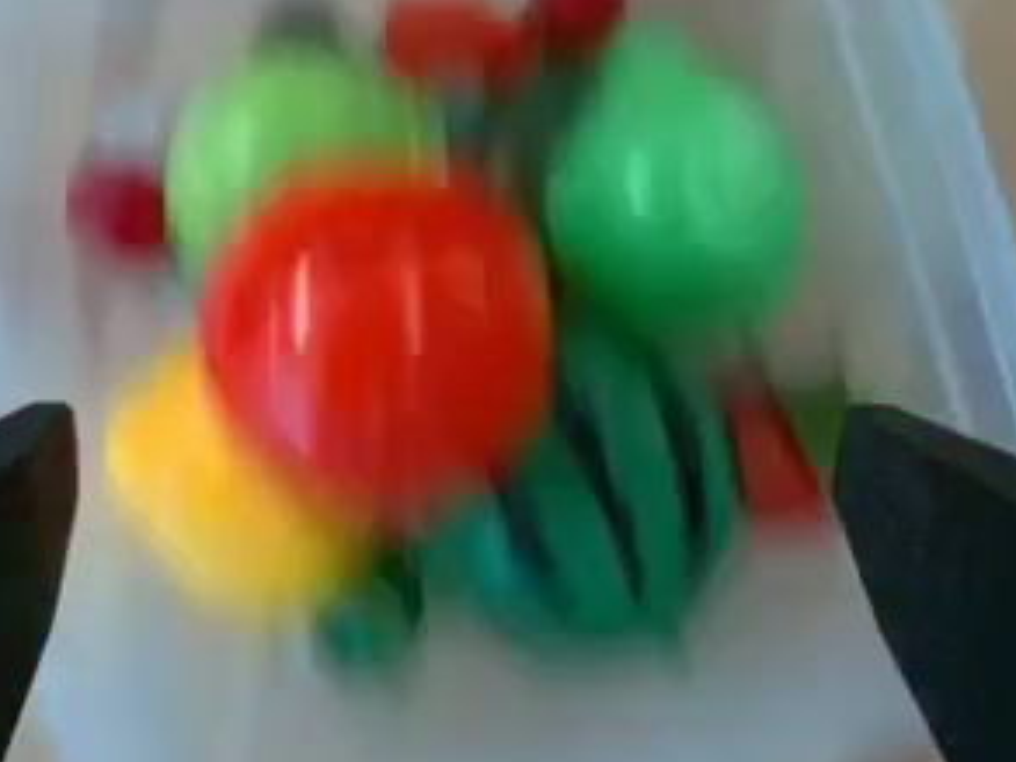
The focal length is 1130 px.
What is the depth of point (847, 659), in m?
0.249
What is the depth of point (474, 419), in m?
0.177
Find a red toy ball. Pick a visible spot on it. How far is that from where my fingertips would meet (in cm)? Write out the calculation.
Where the fingertips would meet: at (486, 465), depth: about 11.0 cm
Red toy ball: at (377, 297), depth: about 17.1 cm
Forward = object depth - fingertip depth = 17.1 - 11.0 = 6.1 cm
Right of the fingertips: about -1.1 cm
Down from the fingertips: about -1.5 cm
Distance = sqrt(forward^2 + right^2 + down^2) = sqrt(6.1^2 + (-1.1)^2 + (-1.5)^2) = 6.4 cm
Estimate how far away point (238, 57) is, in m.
0.237
